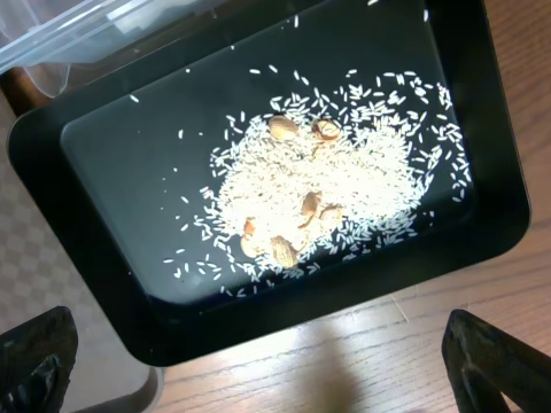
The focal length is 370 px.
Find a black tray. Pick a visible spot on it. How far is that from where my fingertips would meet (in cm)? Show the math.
Where the fingertips would meet: at (253, 341), depth ≈ 9.5 cm
Black tray: at (93, 164), depth ≈ 25.5 cm
Ahead = object depth - fingertip depth = 25.5 - 9.5 = 16.0 cm
Right of the fingertips ≈ -11.0 cm
Down from the fingertips ≈ -6.2 cm
Total distance = sqrt(ahead^2 + right^2 + down^2) = sqrt(16.0^2 + (-11.0)^2 + (-6.2)^2) = 20.4 cm
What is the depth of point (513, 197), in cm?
22.2
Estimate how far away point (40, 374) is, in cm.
8.2
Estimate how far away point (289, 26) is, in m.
0.224
